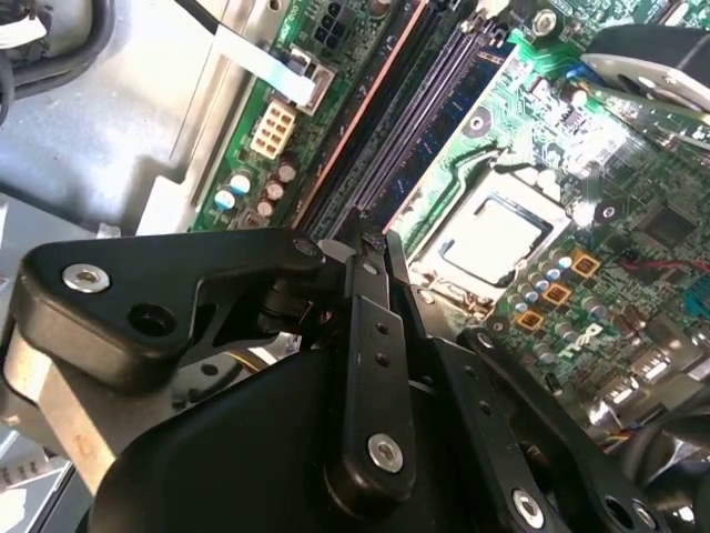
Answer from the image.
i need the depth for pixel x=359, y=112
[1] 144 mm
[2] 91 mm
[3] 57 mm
1
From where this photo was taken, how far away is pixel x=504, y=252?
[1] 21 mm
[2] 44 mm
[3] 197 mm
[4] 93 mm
3
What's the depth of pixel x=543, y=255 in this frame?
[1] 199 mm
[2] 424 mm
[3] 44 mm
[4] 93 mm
1
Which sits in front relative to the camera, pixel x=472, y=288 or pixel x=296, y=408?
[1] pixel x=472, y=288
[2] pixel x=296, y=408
2
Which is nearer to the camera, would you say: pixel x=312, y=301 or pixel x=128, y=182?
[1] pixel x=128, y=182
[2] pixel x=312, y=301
2
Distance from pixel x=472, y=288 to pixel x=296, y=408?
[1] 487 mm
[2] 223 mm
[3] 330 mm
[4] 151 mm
4
